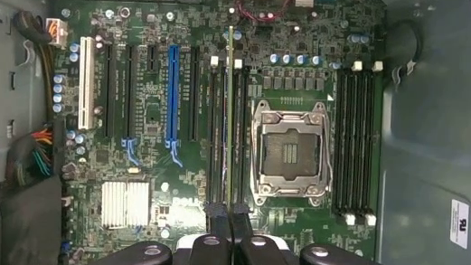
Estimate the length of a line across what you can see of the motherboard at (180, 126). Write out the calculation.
Physical span ≈ 31.0 cm
Opposite edges: (66, 131), (379, 119)
Span in pixels = √((379 - 66)² + (131 - 119)²) = 313 px
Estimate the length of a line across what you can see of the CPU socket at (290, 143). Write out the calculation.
Physical span ≈ 8.4 cm
Opposite edges: (290, 196), (291, 111)
Span in pixels = √((291 - 290)² + (196 - 111)²) = 85 px
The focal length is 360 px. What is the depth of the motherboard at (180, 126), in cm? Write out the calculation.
Depth = focal length × physical span / span in pixels = 360 × 31.0 / 313 = 35.7 cm
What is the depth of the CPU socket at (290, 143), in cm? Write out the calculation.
Depth = focal length × physical span / span in pixels = 360 × 8.4 / 85 = 35.6 cm
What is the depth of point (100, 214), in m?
0.349
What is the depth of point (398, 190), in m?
0.330
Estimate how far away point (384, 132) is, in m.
0.355
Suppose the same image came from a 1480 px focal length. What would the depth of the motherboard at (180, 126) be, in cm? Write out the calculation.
Depth = focal length × physical span / span in pixels = 1480 × 31.0 / 313 = 146.6 cm
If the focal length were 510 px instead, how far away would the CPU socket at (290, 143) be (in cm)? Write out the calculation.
Depth = focal length × physical span / span in pixels = 510 × 8.4 / 85 = 50.4 cm
